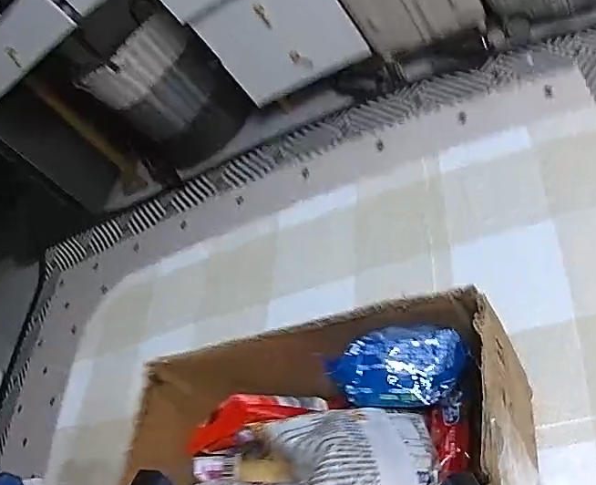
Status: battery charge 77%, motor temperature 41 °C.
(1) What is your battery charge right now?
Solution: My battery charge is 77%.
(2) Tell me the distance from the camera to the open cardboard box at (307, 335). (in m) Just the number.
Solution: 0.26
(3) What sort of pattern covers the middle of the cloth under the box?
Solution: It has a pale checked pattern of white and beige squares.
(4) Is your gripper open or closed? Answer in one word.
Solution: Open
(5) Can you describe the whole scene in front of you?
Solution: I'm looking down at an open cardboard box holding several shiny packets, including blue, red and silvery-white ones. It rests on a surface with a pale patterned covering. Beyond that are white drawers or cabinet fronts with metallic handles and a dark, rounded container with a paler top.
